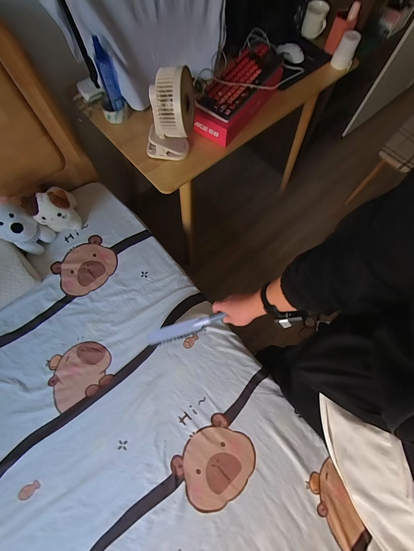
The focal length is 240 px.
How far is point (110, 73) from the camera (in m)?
0.68
